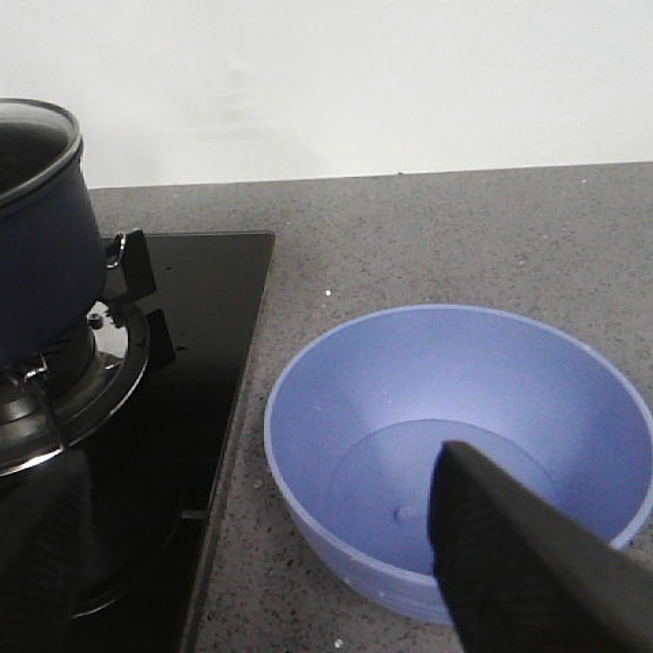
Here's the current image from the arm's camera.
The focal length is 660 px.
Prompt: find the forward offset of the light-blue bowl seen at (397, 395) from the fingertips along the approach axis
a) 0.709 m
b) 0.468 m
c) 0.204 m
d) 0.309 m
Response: c

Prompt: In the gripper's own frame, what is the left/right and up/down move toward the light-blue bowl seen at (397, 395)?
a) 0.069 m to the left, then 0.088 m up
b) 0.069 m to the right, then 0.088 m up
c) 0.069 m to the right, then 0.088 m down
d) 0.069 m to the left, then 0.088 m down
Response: c

